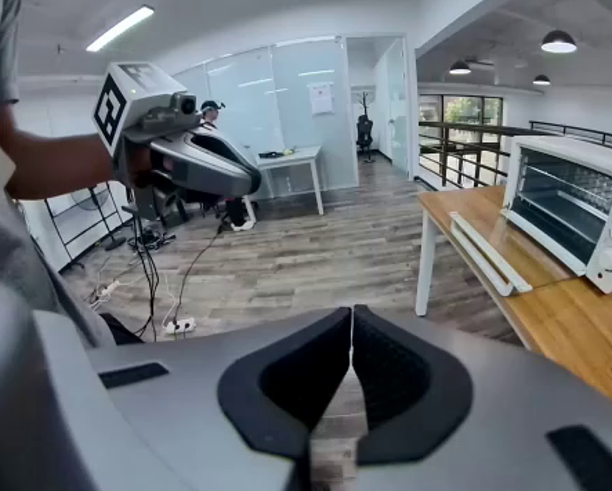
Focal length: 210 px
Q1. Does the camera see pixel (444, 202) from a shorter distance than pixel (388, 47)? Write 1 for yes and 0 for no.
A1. 1

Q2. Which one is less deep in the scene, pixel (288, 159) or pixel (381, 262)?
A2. pixel (381, 262)

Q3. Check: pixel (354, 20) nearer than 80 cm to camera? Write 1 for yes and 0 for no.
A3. 0

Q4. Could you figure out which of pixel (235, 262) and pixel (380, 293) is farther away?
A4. pixel (235, 262)

